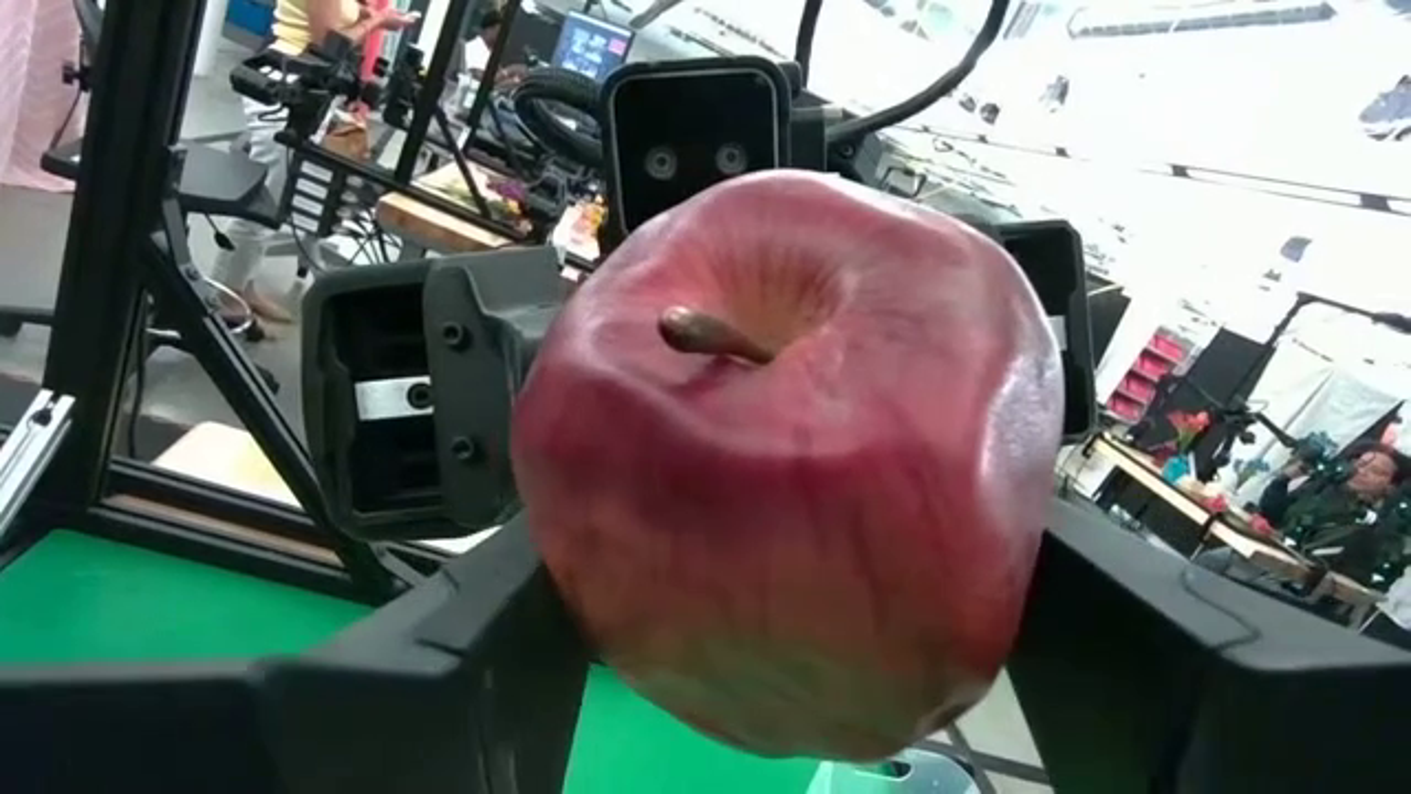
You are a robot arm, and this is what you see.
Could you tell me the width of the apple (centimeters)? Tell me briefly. The apple is approximately 5.7 cm in width.
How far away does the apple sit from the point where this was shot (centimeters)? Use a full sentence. From the viewpoint of this photo, the apple is 7.0 cm away.
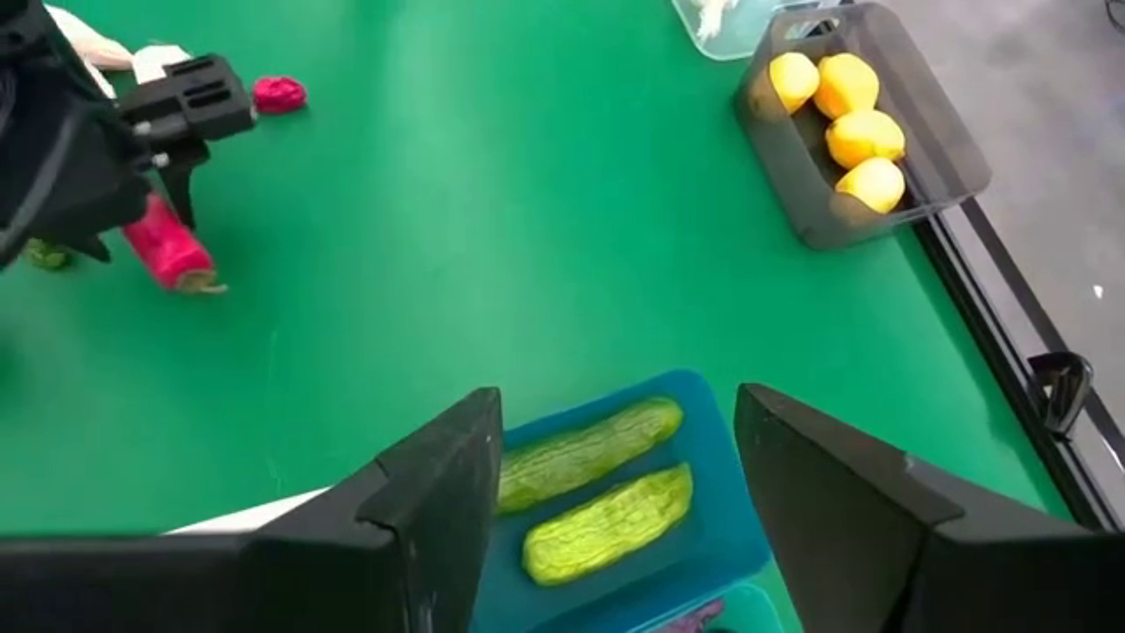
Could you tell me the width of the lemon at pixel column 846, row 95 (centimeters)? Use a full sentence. The lemon at pixel column 846, row 95 is approximately 5.0 cm in width.
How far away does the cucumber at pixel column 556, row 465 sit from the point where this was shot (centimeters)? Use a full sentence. From the viewpoint of this photo, the cucumber at pixel column 556, row 465 is 35.9 cm away.
